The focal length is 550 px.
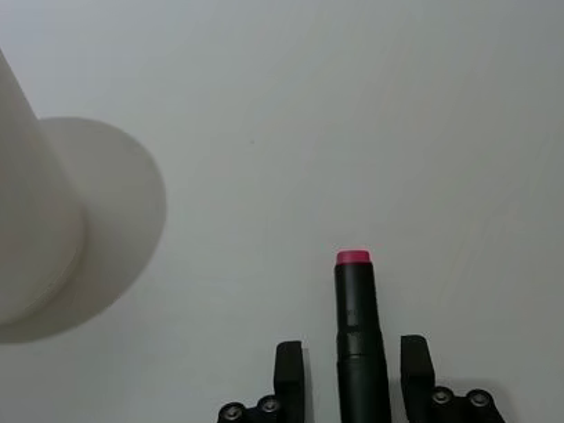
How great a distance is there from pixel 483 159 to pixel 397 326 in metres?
0.09

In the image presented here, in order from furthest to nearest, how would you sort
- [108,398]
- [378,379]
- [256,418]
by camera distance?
[108,398], [378,379], [256,418]

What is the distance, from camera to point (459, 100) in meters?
0.25

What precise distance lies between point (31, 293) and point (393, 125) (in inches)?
6.37

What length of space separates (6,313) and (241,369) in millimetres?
85

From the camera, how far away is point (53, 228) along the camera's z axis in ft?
0.64

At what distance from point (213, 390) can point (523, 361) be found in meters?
0.12

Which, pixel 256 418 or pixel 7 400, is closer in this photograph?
pixel 256 418

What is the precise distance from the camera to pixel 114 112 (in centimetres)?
25.5

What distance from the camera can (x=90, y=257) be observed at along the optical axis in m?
0.23

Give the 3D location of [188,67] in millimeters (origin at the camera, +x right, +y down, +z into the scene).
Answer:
(-44, -69, 264)

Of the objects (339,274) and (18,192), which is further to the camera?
(339,274)

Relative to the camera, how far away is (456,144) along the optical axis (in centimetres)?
24.0

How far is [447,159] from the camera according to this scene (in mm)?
237

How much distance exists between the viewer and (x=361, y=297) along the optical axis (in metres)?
0.18

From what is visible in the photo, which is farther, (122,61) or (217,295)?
(122,61)

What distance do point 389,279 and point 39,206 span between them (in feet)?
0.42

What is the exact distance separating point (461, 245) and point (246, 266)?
88mm

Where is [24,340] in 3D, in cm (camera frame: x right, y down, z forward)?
(-9.5, 4.8, 21.3)

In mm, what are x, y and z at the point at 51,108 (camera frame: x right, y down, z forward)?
(-104, -47, 258)

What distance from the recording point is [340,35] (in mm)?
269

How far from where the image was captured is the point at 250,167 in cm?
23.9

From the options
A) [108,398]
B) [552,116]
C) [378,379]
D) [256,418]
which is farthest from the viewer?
[552,116]
